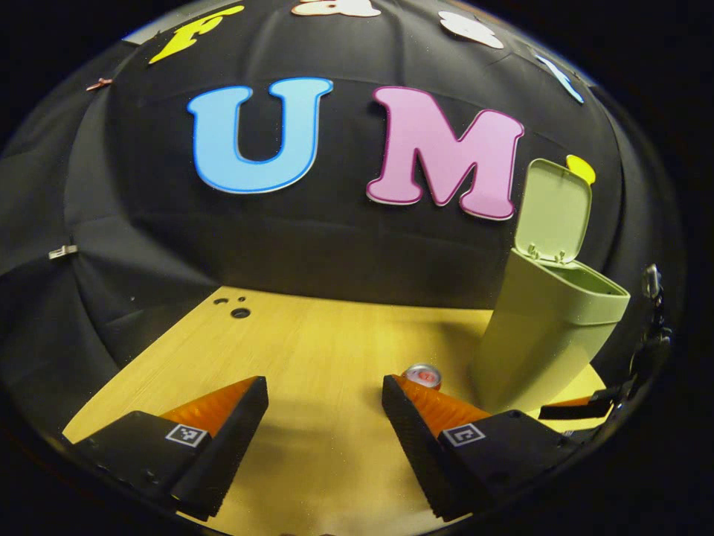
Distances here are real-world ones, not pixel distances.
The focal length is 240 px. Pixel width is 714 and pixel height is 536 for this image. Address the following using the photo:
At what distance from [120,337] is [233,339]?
48.4 centimetres

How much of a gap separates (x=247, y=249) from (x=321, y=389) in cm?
42.9

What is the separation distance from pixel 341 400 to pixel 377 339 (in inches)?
8.08

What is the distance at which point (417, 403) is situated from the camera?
0.111m

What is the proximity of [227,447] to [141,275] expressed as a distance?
2.500ft

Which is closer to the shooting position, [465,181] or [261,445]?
[261,445]

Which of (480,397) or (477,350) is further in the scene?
(477,350)

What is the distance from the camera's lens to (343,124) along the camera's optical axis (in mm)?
414

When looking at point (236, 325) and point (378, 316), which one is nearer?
point (236, 325)

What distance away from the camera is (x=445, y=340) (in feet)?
1.773

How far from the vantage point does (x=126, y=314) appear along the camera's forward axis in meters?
0.481

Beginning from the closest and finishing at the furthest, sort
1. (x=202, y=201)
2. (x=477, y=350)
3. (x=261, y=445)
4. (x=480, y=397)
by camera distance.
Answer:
(x=261, y=445)
(x=480, y=397)
(x=477, y=350)
(x=202, y=201)

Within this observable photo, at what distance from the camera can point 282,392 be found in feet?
1.125

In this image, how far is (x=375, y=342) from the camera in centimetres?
51.7

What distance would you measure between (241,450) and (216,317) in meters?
0.539

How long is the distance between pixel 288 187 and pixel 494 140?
0.495 metres

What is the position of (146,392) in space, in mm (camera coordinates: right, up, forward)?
(-364, -255, 239)

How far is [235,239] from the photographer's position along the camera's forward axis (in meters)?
0.550

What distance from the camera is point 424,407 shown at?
10.6cm

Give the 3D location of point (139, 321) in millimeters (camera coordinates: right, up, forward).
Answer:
(-701, -197, 515)

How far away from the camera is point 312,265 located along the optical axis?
59.3cm

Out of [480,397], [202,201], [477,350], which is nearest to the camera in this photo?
[480,397]

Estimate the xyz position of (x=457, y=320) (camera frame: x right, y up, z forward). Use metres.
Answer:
(0.293, -0.166, 0.632)
